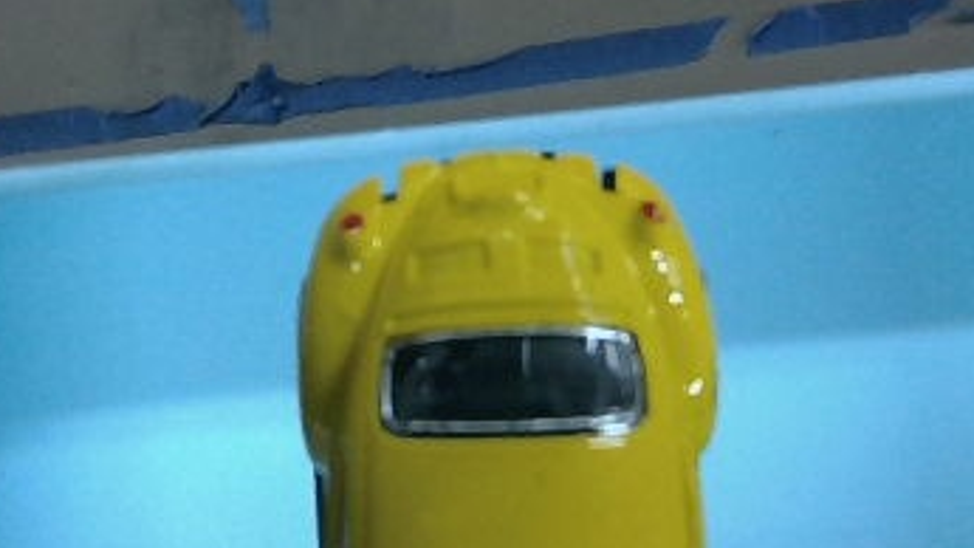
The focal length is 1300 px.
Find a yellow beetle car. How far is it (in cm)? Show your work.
Position in the image: (509, 377)
Edges: (320, 531), (701, 525)
Size in the image = √((701 − 320)² + (531 − 525)²) = 381 px
Actual size ≈ 4.1 cm
Distance from the camera = focal length × actual size / size in the image = 1300 × 4.1 / 381 = 14.0 cm
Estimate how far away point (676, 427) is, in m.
0.14
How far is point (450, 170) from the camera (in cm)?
14.9
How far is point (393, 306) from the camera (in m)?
0.14
